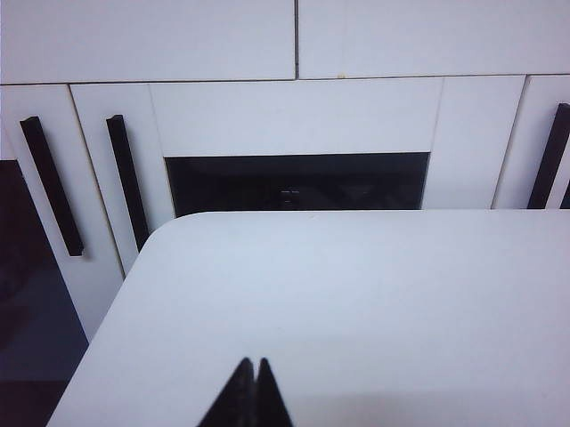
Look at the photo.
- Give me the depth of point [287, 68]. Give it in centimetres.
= 35.0
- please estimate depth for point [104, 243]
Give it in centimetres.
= 44.0
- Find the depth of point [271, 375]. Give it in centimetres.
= 8.7
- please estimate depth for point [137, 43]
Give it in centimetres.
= 33.4
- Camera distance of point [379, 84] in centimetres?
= 36.1
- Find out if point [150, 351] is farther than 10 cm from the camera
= Yes.
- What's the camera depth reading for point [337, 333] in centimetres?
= 24.5
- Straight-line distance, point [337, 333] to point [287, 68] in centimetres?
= 22.6
